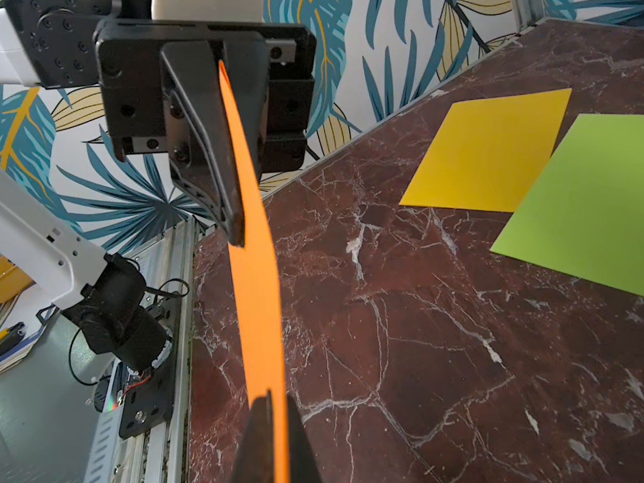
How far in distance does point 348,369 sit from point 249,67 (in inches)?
12.29

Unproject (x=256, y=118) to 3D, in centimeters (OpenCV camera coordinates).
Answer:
(-2.4, -4.2, 13.6)

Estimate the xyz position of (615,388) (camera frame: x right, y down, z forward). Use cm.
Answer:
(19.6, 9.0, 30.3)

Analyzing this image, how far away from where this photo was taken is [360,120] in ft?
2.483

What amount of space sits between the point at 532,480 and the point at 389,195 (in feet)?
1.073

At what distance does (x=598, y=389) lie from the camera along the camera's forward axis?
0.306m

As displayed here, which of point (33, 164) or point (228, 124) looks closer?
point (228, 124)

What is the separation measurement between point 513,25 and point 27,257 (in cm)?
85.9

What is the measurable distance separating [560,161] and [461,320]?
21.1cm

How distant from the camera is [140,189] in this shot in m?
0.715

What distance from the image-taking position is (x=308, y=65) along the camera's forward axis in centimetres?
18.4

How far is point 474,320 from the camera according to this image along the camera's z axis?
0.375 m

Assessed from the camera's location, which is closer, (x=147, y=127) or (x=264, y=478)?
(x=264, y=478)

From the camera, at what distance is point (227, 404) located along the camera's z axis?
1.406ft

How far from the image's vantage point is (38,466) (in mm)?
482

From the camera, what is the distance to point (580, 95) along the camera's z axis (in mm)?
504
